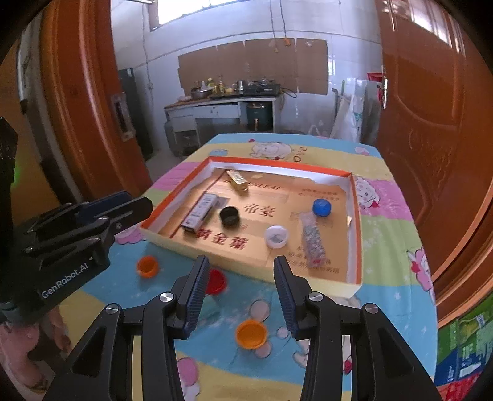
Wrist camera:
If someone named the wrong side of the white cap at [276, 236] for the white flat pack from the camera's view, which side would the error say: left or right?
right
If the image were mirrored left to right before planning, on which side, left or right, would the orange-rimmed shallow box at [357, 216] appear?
left
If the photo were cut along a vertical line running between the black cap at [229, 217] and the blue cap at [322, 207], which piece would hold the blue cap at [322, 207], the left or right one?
right
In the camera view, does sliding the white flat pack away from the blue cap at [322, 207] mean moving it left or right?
left
